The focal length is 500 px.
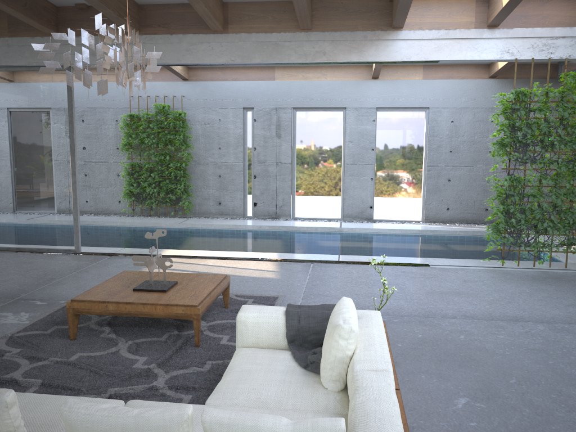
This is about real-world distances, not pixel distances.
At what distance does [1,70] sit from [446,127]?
8261mm

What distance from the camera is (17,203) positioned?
24.7ft

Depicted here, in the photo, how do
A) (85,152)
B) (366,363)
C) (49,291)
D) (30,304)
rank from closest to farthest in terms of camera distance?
(366,363) → (30,304) → (49,291) → (85,152)

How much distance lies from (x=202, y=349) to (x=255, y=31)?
14.6ft

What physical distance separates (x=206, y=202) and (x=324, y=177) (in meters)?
2.75

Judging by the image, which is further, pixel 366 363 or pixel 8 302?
pixel 8 302

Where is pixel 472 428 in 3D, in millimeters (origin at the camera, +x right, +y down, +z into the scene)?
(1055, 1215, 2848)

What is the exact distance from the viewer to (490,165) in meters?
10.6

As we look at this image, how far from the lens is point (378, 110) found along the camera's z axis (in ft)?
35.3

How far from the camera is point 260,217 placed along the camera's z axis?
11.3 metres

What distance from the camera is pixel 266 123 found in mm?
11052

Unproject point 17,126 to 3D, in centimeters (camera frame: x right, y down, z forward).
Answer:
(-400, -133, 737)

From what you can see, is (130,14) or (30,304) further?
(130,14)

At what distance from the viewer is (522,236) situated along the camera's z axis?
656cm

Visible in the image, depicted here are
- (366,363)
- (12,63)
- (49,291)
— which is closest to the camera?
(366,363)

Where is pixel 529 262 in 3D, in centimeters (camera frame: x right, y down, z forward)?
(347, 67, 717)

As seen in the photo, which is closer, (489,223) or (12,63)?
(12,63)

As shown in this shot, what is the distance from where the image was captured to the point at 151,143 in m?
11.4

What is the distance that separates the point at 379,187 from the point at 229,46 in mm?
5392

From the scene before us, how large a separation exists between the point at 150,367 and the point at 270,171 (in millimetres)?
7940

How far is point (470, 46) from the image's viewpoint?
637 cm

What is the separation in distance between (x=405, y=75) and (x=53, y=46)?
8.64m

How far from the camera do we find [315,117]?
1098 cm
